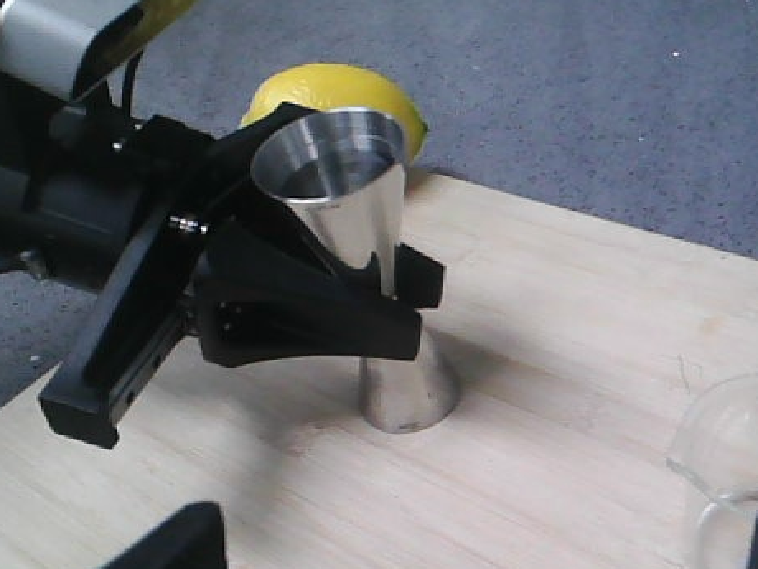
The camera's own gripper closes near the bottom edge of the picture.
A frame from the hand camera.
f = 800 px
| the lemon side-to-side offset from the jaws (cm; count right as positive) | -8.1 |
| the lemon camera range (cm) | 38.7 |
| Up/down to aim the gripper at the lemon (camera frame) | up |
